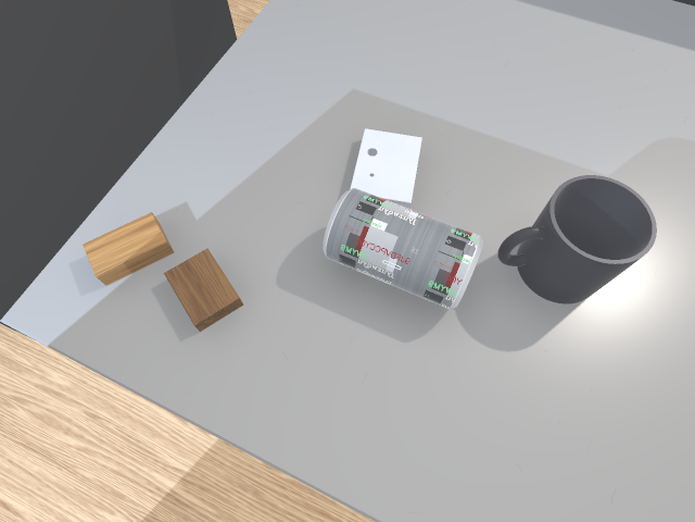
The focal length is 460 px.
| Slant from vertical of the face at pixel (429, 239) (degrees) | 87° |
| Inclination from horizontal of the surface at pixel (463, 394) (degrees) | 0° |
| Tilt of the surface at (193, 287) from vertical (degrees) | 90° |
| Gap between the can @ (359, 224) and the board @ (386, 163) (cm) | 1.6 centimetres |
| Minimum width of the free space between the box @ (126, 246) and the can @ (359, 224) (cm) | 14.1 centimetres |
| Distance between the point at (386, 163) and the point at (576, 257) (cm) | 19.8 centimetres |
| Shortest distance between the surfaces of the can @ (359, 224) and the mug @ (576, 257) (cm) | 1.4 centimetres |
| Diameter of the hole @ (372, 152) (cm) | 1.0 centimetres |
